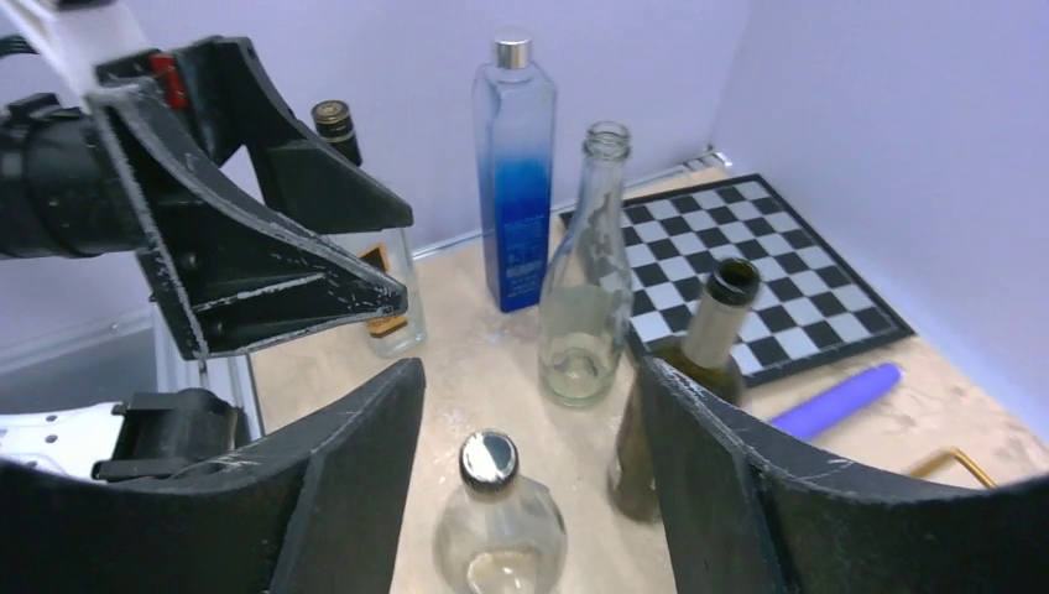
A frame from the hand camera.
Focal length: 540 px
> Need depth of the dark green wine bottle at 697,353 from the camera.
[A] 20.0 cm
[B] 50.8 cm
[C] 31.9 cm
C
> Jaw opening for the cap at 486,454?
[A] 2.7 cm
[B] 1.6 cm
A
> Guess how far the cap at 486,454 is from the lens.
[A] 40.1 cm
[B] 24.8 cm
B
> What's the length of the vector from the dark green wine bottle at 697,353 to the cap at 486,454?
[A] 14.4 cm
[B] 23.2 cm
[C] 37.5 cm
A
